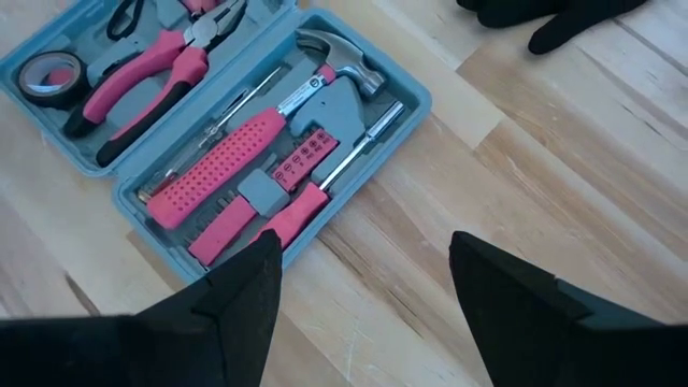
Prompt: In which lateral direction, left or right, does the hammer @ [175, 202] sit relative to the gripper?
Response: left

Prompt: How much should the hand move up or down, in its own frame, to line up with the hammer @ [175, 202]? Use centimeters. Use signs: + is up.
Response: -2.9

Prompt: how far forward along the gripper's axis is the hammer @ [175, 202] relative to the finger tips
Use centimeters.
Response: 11.5

